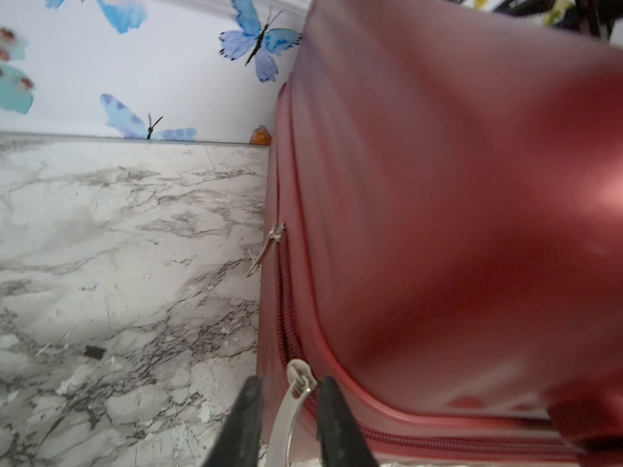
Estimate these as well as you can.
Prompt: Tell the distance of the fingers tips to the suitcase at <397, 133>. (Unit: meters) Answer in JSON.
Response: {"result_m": 0.101}

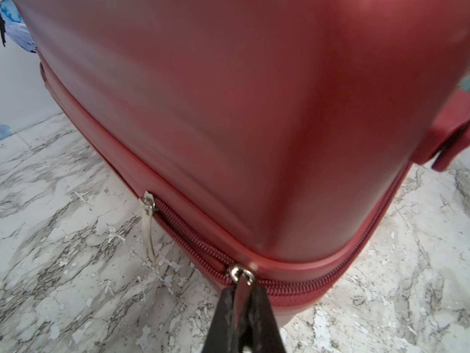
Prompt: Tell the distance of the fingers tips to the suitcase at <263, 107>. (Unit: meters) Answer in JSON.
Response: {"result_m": 0.080}

